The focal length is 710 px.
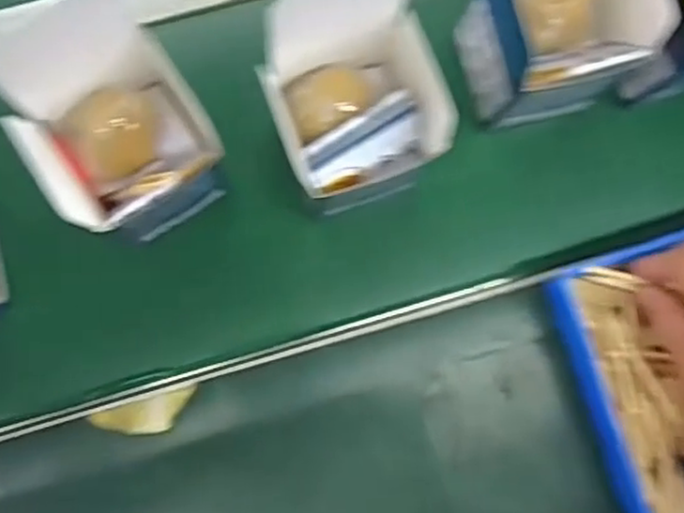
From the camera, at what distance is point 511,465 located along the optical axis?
50.9 cm

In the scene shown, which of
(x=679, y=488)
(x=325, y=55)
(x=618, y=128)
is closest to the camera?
(x=325, y=55)

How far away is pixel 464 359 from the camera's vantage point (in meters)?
0.502

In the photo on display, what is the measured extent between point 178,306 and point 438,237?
0.235 m

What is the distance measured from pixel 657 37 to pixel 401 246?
280 millimetres

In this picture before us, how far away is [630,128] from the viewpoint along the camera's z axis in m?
0.616

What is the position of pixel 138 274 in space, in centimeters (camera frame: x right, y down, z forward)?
(-16.4, 1.2, 56.1)

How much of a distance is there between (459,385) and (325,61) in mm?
237

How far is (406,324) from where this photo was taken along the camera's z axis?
502 mm

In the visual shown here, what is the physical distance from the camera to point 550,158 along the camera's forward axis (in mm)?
629

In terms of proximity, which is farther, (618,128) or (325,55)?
(618,128)

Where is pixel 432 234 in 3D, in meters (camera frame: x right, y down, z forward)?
(0.078, -0.022, 0.640)

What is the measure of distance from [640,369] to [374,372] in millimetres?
170

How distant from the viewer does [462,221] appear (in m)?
0.639

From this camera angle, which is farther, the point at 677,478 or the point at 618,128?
the point at 618,128

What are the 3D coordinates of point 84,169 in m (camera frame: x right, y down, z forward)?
(-0.161, -0.056, 0.431)

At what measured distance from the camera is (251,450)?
0.506m

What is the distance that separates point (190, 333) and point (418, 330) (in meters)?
0.203

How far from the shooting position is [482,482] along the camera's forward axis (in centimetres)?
50.9

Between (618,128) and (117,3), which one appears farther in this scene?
(618,128)

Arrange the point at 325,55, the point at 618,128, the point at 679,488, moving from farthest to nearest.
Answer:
the point at 618,128 > the point at 679,488 > the point at 325,55

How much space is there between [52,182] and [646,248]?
36.9cm

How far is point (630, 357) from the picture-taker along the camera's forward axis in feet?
1.573
